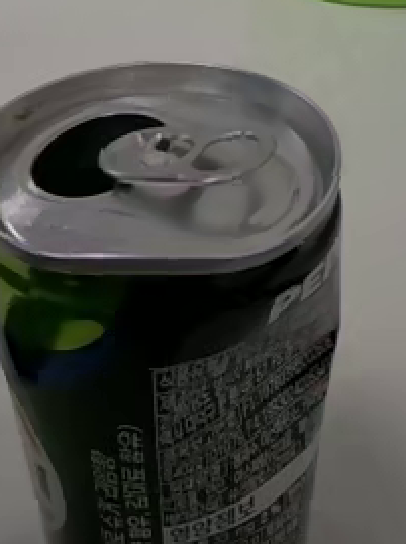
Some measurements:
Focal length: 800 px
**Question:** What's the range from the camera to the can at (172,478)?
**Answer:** ~114 millimeters

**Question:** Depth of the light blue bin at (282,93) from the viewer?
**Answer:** This image doesn't seem to have a light blue bin in it.

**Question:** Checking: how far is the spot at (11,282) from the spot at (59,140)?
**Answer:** ~26 millimeters

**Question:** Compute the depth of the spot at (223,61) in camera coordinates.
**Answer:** ~350 millimeters

